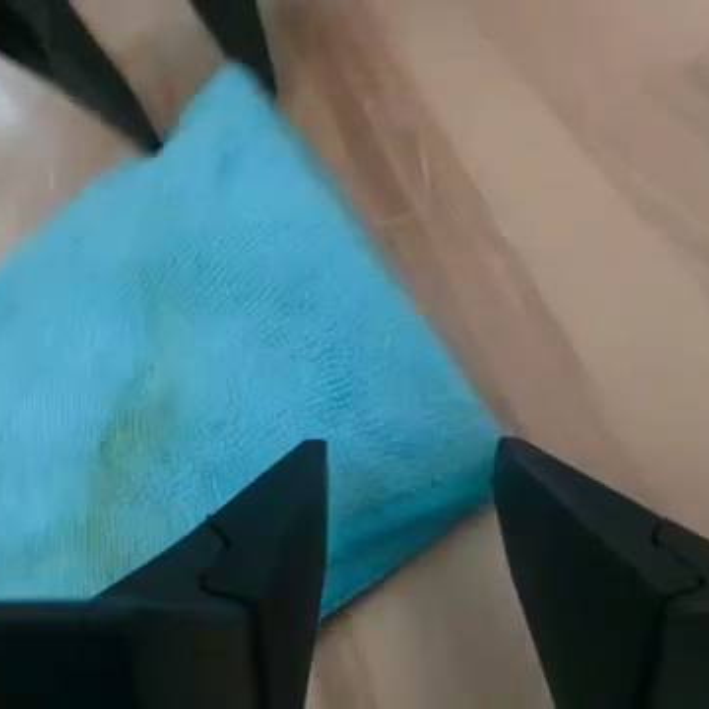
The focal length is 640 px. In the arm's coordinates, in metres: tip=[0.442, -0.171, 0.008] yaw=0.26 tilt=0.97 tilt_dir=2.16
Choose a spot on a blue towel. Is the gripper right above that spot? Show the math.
Blue towel: pixel (188, 333)
Going straight down, the gripper lands at: (435, 489)
Offset right in the picture ≈ -0.061 m
Offset up in the picture ≈ 0.049 m
Picture right, in the arm's axes = (cos(yaw), sin(yaw)) = (cos(0.26), sin(0.26)) = (0.966, 0.257)
Picture up, in the arm's axes = (-sin(yaw), cos(yaw)) = (-0.257, 0.966)
Move = offset right × picture right + offset up × picture up = -0.061 × (0.966, 0.257) + 0.049 × (-0.257, 0.966) = (-0.072, 0.032) m
New position = tip + move = (0.442, -0.171) + (-0.072, 0.032) = (0.370, -0.139) m
Length of the move = √((-0.072)² + 0.032²) = 0.079 m
Lined up (within 0.02 m)? 0.079 ≥ 0.02, so no
